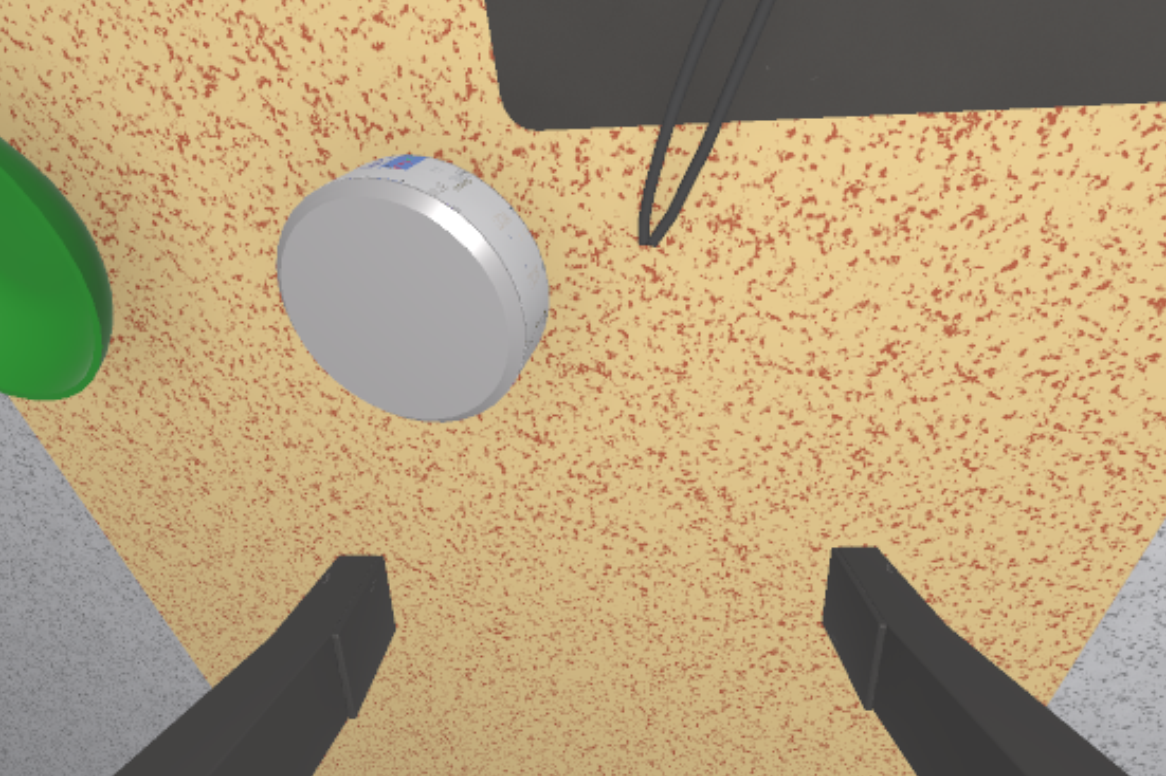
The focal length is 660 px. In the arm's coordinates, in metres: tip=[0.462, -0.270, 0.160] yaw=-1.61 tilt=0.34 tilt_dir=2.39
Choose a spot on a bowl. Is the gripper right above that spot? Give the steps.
Bowl: pixel (9, 269)
Where the gripper would land: (682, 323)
Offset right in the image ≈ -0.282 m
Offset up in the image ≈ 0.001 m
Image right, in the arm's axes = (cos(yaw), sin(yaw)) = (cos(-1.61), sin(-1.61)) = (-0.039, -0.999)
Image up, in the arm's axes = (-sin(yaw), cos(yaw)) = (0.999, -0.039)
Move = offset right × image right + offset up × image up = -0.282 × (-0.039, -0.999) + 0.001 × (0.999, -0.039) = (0.012, 0.282) m
Target = tip + move = (0.462, -0.270) + (0.012, 0.282) = (0.474, 0.012) m
Distance to move = √(0.012² + 0.282²) = 0.282 m
Lined up (within 0.02 m)? 0.282 ≥ 0.02, so no
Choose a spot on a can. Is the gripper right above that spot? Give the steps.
Can: pixel (413, 286)
Where the gripper would land: (682, 323)
Offset right in the image ≈ -0.080 m
Offset up in the image ≈ 0.023 m
Image right, in the arm's axes = (cos(yaw), sin(yaw)) = (cos(-1.61), sin(-1.61)) = (-0.039, -0.999)
Image up, in the arm's axes = (-sin(yaw), cos(yaw)) = (0.999, -0.039)
Move = offset right × image right + offset up × image up = -0.080 × (-0.039, -0.999) + 0.023 × (0.999, -0.039) = (0.026, 0.079) m
Target = tip + move = (0.462, -0.270) + (0.026, 0.079) = (0.488, -0.191) m
Distance to move = √(0.026² + 0.079²) = 0.083 m
Lined up (within 0.02 m)? 0.083 ≥ 0.02, so no
